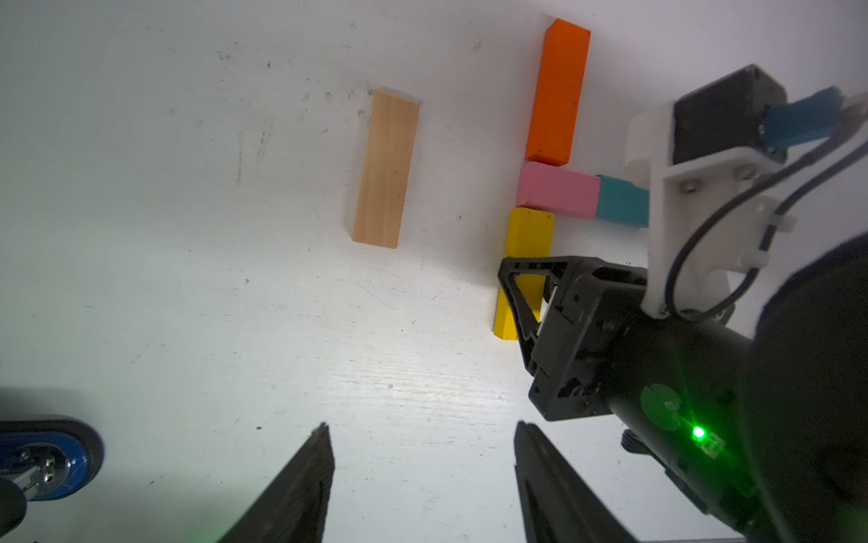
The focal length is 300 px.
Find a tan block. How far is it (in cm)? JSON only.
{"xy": [385, 168], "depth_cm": 19.3}
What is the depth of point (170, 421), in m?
0.19
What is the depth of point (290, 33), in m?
0.18
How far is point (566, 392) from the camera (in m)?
0.13
